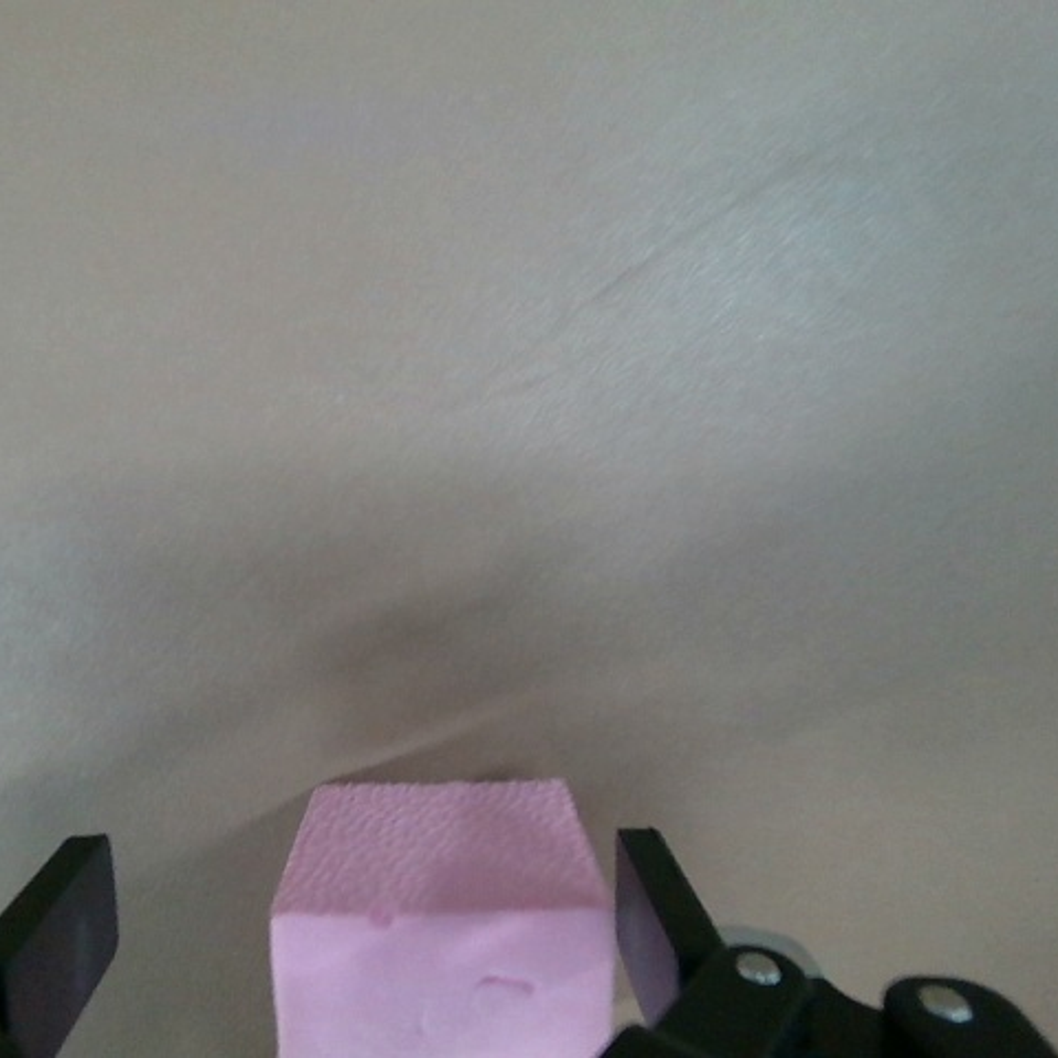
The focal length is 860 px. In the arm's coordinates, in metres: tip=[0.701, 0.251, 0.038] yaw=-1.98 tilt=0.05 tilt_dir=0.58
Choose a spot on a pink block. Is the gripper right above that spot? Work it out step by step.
Pink block: at (441, 924)
Going straight down, the gripper lands at: (367, 843)
Offset right in the image ≈ 0.015 m
Offset up in the image ≈ -0.007 m
Image right, in the arm's axes = (cos(yaw), sin(yaw)) = (cos(-1.98), sin(-1.98)) = (-0.398, -0.917)
Image up, in the arm's axes = (-sin(yaw), cos(yaw)) = (0.917, -0.398)
Move = offset right × image right + offset up × image up = 0.015 × (-0.398, -0.917) + (-0.007) × (0.917, -0.398) = (-0.012, -0.011) m
Goal = tip + move = (0.701, 0.251) + (-0.012, -0.011) = (0.689, 0.240) m
Length of the move = √((-0.012)² + (-0.011)²) = 0.016 m
Lined up (within 0.02 m)? 0.016 < 0.02, so yes
